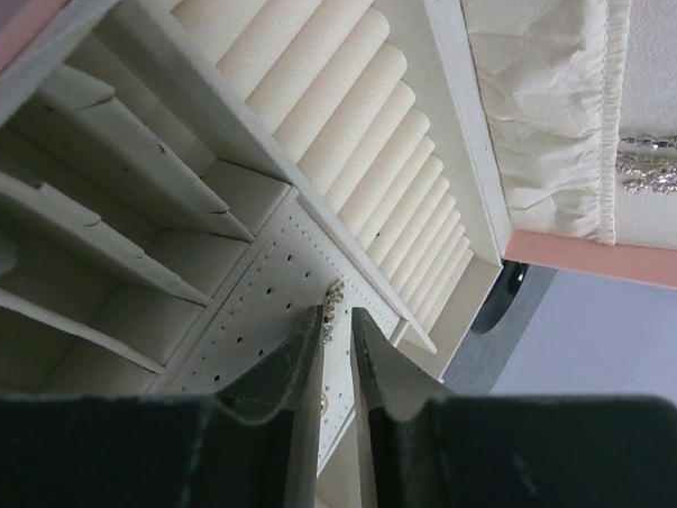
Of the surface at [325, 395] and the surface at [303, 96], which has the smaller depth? surface at [303, 96]
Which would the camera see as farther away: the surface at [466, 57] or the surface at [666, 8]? surface at [466, 57]
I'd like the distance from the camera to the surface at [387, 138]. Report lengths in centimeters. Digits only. 16
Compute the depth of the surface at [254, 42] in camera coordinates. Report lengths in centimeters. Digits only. 11
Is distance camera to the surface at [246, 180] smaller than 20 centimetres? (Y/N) Y
